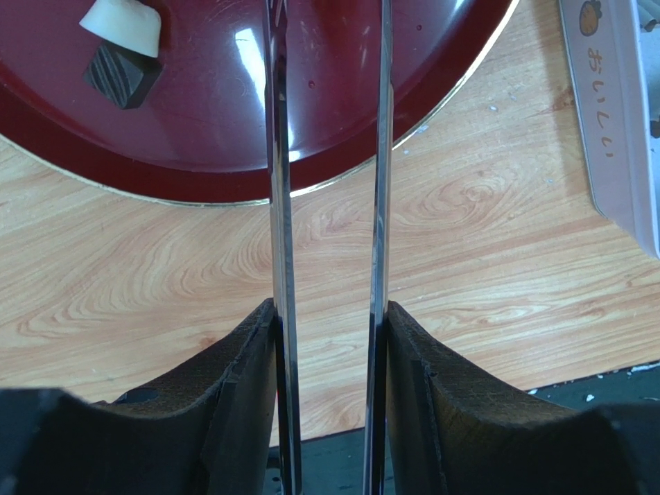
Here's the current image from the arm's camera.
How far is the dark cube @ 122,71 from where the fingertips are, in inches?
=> 6.0
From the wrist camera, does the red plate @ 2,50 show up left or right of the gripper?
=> left
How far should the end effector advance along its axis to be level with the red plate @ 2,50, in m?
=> 0.135
